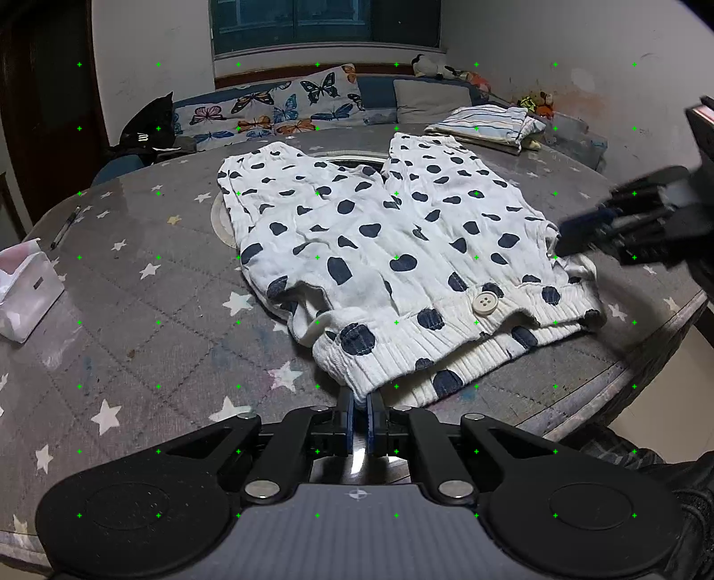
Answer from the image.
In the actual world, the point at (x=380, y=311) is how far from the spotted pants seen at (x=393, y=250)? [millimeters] 75
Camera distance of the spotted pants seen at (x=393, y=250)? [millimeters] 257
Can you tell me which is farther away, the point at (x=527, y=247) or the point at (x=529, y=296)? point at (x=527, y=247)
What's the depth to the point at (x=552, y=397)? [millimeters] 176
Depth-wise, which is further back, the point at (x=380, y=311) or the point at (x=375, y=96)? point at (x=375, y=96)
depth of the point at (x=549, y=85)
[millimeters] 1561
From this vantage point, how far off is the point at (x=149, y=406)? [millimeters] 169
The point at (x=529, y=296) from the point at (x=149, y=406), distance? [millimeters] 268
